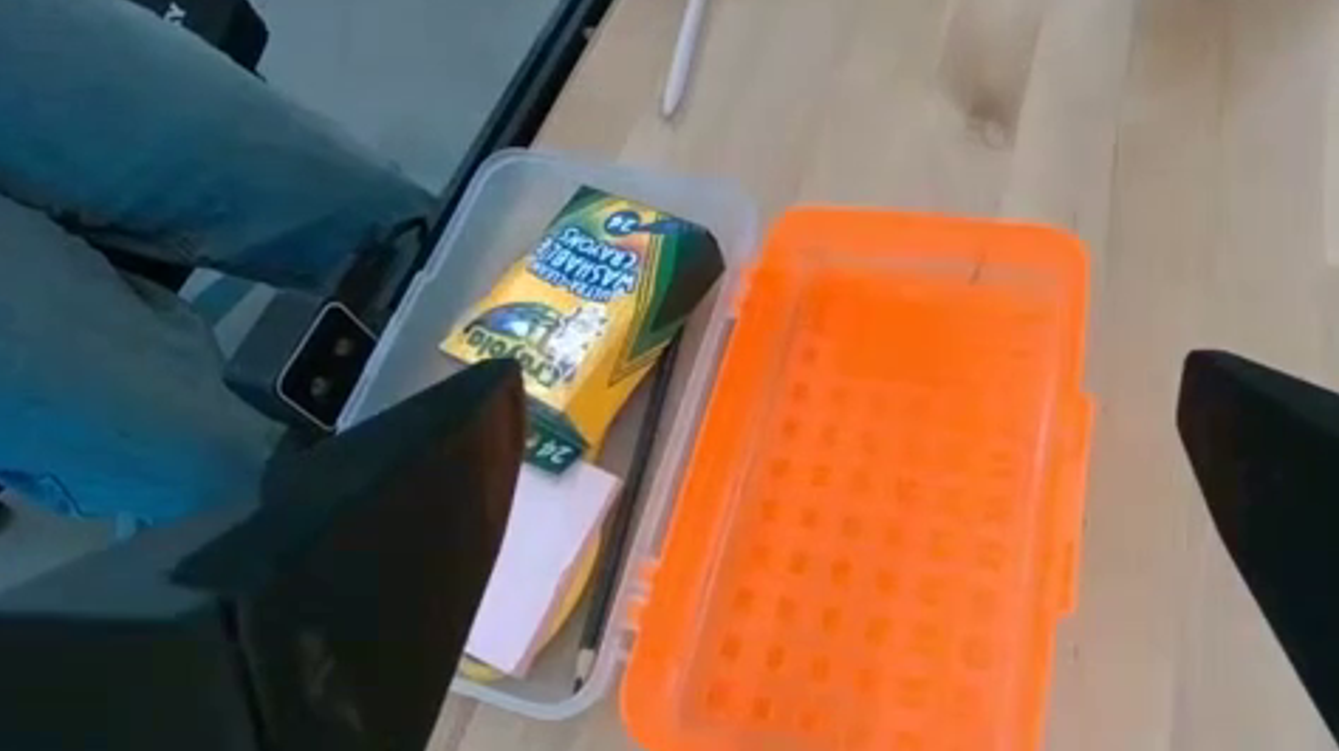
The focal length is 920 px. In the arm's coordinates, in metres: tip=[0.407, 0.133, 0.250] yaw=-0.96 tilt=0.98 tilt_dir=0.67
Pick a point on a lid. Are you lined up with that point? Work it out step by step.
Lid: at (871, 472)
Going straight down, the gripper lands at: (878, 726)
Offset right in the image ≈ 0.002 m
Offset up in the image ≈ 0.090 m
Image right, in the arm's axes = (cos(yaw), sin(yaw)) = (cos(-0.96), sin(-0.96)) = (0.574, -0.819)
Image up, in the arm's axes = (-sin(yaw), cos(yaw)) = (0.819, 0.574)
Move = offset right × image right + offset up × image up = 0.002 × (0.574, -0.819) + 0.090 × (0.819, 0.574) = (0.075, 0.050) m
Goal = tip + move = (0.407, 0.133) + (0.075, 0.050) = (0.482, 0.183) m
Distance to move = √(0.075² + 0.050²) = 0.090 m
Lined up (within 0.02 m)? 0.090 ≥ 0.02, so no
